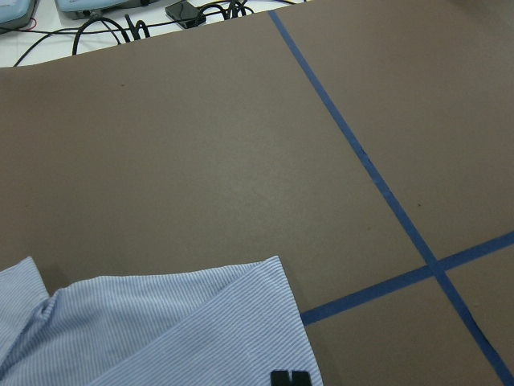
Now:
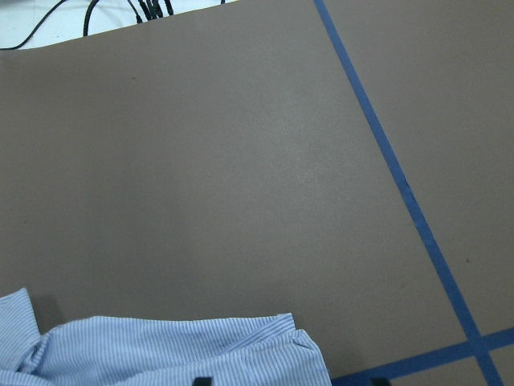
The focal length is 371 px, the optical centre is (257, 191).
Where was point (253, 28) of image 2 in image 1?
[224, 43]
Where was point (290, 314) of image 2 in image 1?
[276, 257]
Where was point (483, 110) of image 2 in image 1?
[418, 95]
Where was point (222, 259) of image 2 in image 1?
[213, 221]
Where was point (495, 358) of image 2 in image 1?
[451, 276]
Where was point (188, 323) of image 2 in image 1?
[187, 273]
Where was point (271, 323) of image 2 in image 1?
[260, 264]
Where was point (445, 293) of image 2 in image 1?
[404, 231]
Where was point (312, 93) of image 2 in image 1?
[279, 90]
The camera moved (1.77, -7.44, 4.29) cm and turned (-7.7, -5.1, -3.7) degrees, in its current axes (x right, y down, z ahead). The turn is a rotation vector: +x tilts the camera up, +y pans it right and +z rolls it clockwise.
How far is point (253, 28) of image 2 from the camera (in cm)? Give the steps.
Same point in image 1: (224, 43)
Lens distortion: small
With the camera's turn undone = (224, 43) rotated by (7.7, 5.1, 3.7) degrees = (268, -19)
Disparity in y = -19 - 28 = -47 px
Pixels from centre = -19 - 191 = -210 px
Depth = (focal length × move down - pixels from centre × move ahead) / disparity = (371 × (-7.44) - (-210) × 4.29) / (-47) = (-2760.24 - (-900.9)) / (-47) = -1859.34 / (-47) = 39.6 cm
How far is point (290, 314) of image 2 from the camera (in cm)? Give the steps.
Same point in image 1: (276, 257)
Lens distortion: small
With the camera's turn undone = (276, 257) rotated by (7.7, 5.1, 3.7) degrees = (306, 209)
Disparity in y = 209 - 314 = -105 px
Pixels from centre = 209 - 191 = 18 px
Depth = (focal length × move down - pixels from centre × move ahead) / disparity = (371 × (-7.44) - 18 × 4.29) / (-105) = (-2760.24 - 77.22) / (-105) = -2837.46 / (-105) = 27.0 cm
